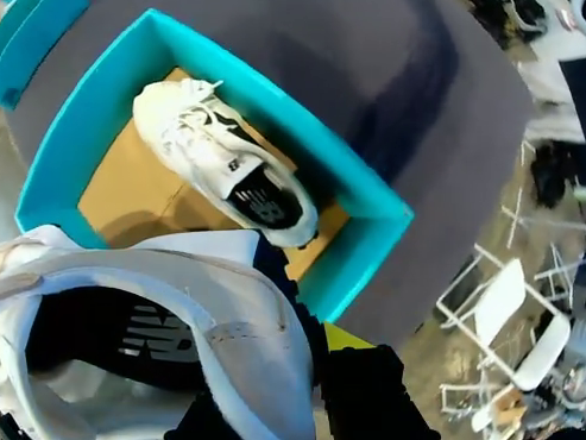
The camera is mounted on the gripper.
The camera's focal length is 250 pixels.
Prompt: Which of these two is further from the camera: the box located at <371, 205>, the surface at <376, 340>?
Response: the surface at <376, 340>

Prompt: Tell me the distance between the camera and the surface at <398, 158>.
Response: 0.359 m

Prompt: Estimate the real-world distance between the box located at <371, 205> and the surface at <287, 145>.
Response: 0.123 m

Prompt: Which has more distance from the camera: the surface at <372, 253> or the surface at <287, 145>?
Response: the surface at <287, 145>

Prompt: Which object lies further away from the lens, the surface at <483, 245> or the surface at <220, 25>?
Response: the surface at <483, 245>

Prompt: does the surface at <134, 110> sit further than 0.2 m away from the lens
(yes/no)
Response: yes

